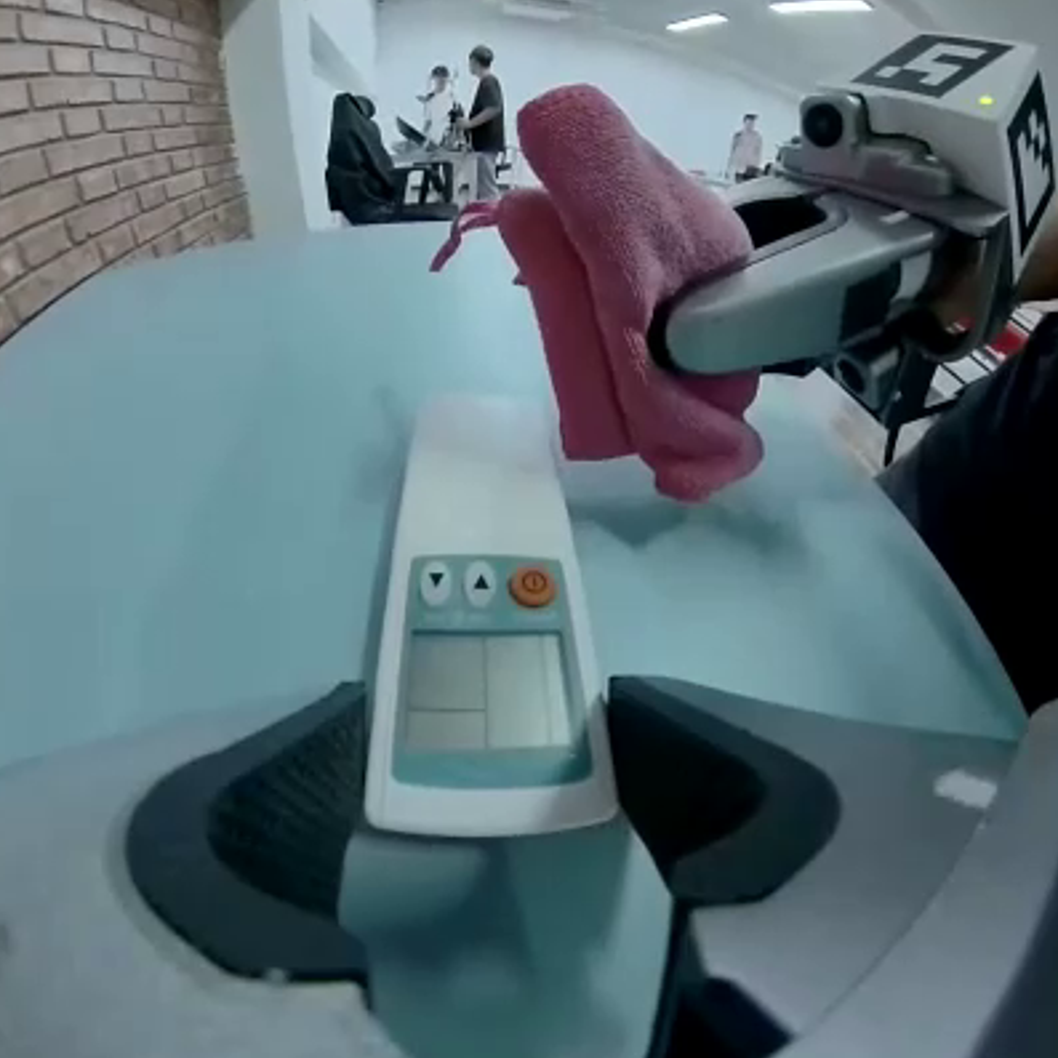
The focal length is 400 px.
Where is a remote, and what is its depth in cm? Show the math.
Pixel: (483, 614)
Edges: (379, 624), (587, 624)
Size in pixels = 587 − 379 = 208 px
True size ≈ 5.1 cm
Distance from the camera = focal length × true size ÷ size in pixels = 400 × 5.1 ÷ 208 = 9.8 cm
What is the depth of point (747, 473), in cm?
12.8
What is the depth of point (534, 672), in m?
0.086
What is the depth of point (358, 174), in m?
1.757
